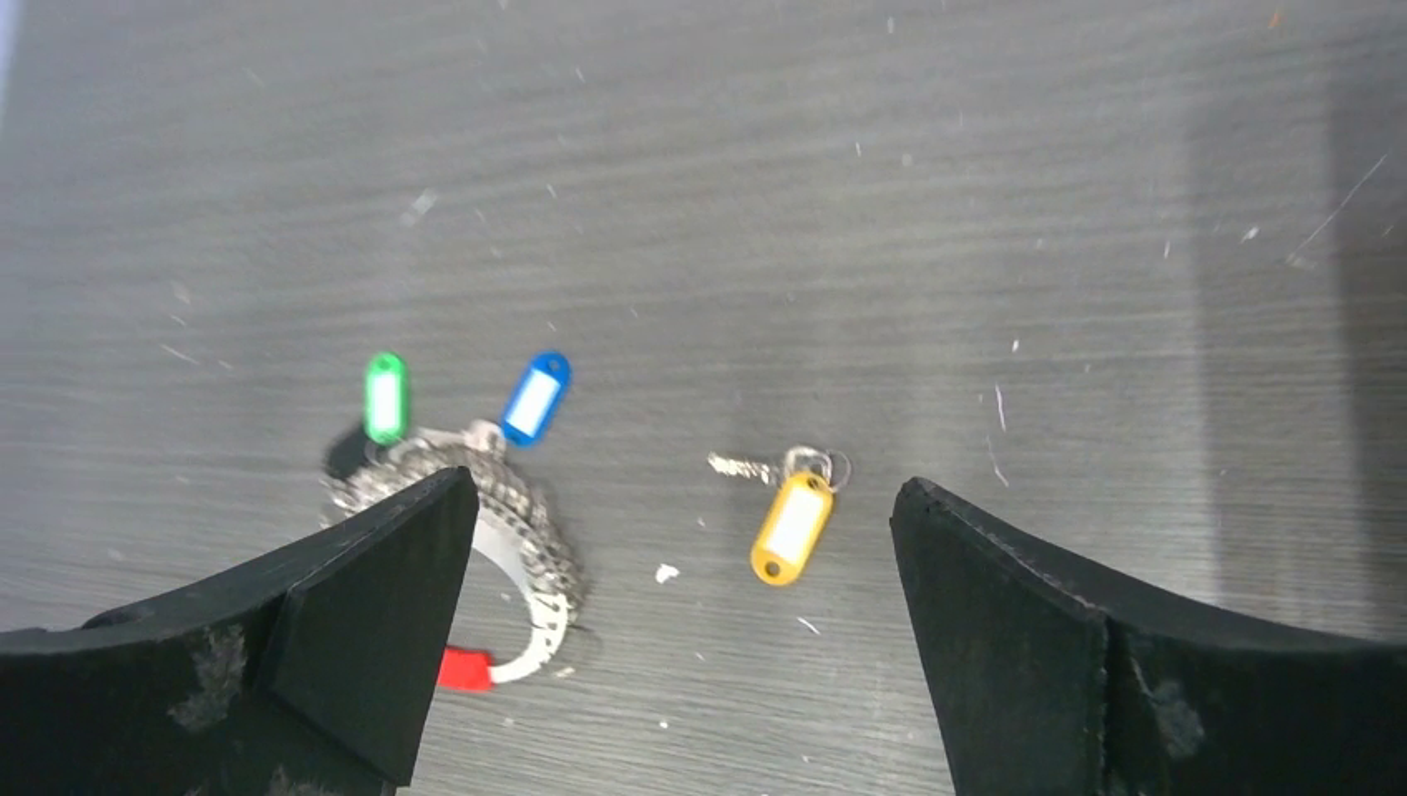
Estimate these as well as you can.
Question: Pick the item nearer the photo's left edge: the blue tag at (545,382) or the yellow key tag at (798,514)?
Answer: the blue tag

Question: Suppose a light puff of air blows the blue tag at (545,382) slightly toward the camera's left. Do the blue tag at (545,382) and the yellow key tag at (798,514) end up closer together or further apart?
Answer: further apart

